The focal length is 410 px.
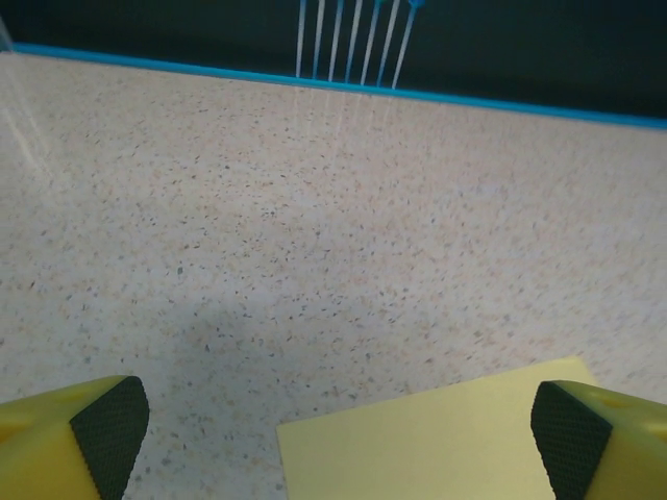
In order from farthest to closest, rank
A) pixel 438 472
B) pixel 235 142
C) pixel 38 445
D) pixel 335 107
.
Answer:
pixel 335 107 > pixel 235 142 > pixel 438 472 > pixel 38 445

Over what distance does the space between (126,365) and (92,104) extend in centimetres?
26.1

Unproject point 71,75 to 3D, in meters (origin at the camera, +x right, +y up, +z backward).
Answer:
(-0.250, 0.166, -0.383)

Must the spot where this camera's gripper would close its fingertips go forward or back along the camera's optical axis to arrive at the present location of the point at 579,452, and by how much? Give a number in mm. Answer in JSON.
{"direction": "back", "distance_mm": 18}

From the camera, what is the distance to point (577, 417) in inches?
2.98

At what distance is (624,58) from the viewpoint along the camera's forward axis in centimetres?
45.5

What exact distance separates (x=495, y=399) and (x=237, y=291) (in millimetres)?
163

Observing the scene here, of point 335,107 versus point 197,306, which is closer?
point 197,306

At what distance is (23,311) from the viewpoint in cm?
22.3

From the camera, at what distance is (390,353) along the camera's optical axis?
0.237 metres

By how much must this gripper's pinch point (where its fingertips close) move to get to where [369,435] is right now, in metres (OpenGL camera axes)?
(0.017, -0.060, -0.112)

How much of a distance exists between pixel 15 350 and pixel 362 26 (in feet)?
1.336

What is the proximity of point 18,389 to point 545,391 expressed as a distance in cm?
23.2

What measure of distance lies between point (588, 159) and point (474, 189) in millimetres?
153

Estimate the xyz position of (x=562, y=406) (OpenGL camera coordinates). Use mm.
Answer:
(46, -32, -81)

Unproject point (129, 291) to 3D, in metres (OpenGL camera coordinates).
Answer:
(-0.121, -0.025, -0.240)

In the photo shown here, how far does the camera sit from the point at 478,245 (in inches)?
12.03

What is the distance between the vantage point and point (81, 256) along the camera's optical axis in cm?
25.1

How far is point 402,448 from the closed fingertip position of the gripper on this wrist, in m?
0.132

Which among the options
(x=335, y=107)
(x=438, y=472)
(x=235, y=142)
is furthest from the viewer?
(x=335, y=107)

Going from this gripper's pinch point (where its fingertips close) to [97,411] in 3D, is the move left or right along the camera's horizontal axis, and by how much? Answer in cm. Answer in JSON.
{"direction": "left", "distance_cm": 4.6}

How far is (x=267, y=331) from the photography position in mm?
235

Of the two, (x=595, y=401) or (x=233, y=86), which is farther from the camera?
(x=233, y=86)

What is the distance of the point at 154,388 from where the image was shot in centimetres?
20.6

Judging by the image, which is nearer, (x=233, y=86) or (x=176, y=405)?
(x=176, y=405)

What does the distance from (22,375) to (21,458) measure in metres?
0.183

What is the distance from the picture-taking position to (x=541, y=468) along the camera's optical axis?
205 mm
